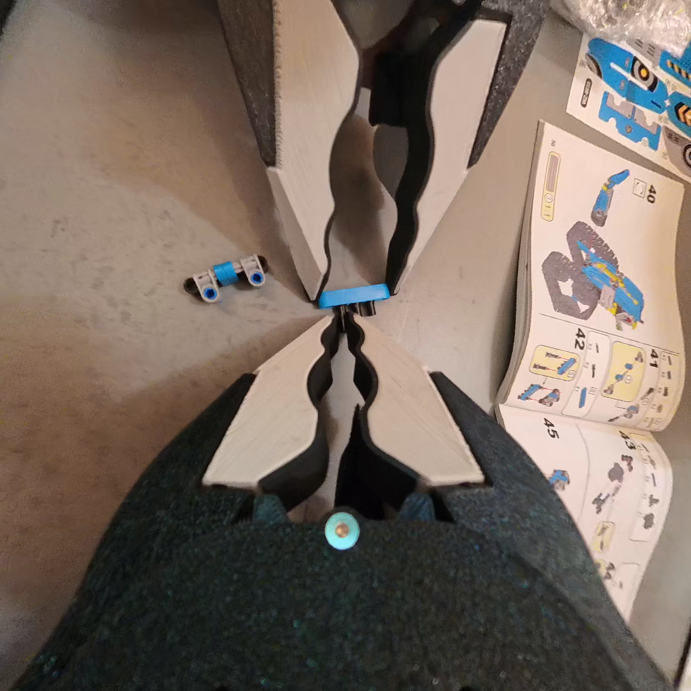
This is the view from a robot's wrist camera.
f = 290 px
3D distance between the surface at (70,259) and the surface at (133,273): 25 mm
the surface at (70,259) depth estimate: 128 mm
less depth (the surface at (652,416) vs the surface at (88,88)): The surface at (88,88)
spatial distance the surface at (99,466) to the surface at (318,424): 119 mm
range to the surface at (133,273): 134 mm
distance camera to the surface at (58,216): 127 mm
